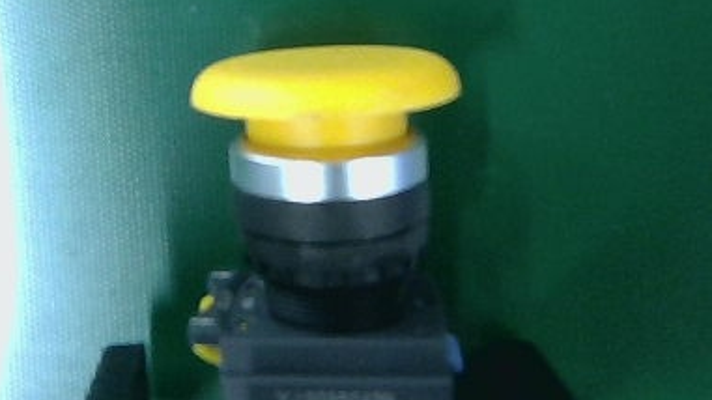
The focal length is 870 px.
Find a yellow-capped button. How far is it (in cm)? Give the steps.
Location: (333, 100)
Opposite edges: (197, 109), (458, 94)
Size in pixels = sqrt((458 - 197)**2 + (109 - 94)**2) = 261 px
Real size ~ 4.1 cm
Distance from the camera = focal length * real size / size in pixels = 870 * 4.1 / 261 = 13.7 cm
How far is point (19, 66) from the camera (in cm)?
15.6
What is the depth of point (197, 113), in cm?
15.3
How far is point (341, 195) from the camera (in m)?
0.131
